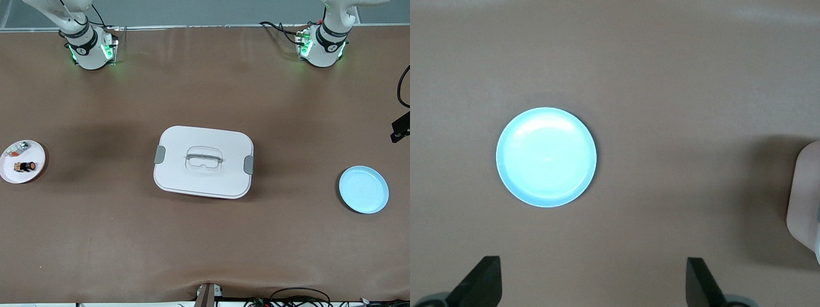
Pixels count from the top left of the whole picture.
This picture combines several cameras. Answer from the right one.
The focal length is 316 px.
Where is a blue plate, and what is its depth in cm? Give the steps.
Position in the image: (546, 158)
Endpoints: (496, 157), (597, 157)
Apparent size = 597 - 496 = 101 px
True size ≈ 18.7 cm
Depth = focal length × true size / apparent size = 316 × 18.7 / 101 = 58.5 cm
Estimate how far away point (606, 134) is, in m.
0.594
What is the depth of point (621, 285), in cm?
61.5
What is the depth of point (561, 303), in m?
0.618
